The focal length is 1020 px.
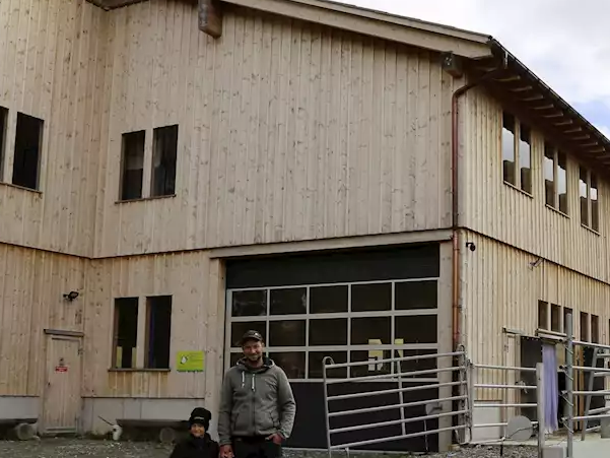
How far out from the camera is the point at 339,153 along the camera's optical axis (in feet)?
59.6

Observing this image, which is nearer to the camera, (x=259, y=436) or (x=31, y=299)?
(x=259, y=436)

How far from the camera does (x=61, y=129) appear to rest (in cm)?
2057

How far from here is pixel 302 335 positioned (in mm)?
18469

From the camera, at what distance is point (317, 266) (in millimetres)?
18504

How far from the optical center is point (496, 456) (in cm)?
1330

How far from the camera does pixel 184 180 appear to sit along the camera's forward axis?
2007 cm

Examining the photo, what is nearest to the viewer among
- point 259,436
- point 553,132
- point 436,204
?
point 259,436

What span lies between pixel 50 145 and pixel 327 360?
7.04 m

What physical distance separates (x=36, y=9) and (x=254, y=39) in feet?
14.1

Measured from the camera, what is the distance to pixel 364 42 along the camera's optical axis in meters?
18.2

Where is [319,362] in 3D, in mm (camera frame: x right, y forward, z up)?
(264, 18164, -2361)

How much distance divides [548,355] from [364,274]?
13.1 feet

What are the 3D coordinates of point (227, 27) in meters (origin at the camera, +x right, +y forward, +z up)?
(-1.49, 20.06, 3.93)

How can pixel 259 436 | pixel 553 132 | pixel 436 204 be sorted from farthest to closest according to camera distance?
pixel 553 132 > pixel 436 204 > pixel 259 436

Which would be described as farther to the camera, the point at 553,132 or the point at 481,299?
the point at 553,132

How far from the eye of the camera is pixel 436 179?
16977 millimetres

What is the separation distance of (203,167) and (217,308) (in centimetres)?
274

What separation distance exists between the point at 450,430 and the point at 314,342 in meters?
3.99

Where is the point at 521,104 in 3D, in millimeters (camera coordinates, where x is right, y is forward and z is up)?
(4060, 18796, 2348)

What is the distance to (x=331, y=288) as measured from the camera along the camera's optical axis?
18.2 m

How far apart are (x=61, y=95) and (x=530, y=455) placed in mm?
12222

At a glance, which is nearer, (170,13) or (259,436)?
(259,436)
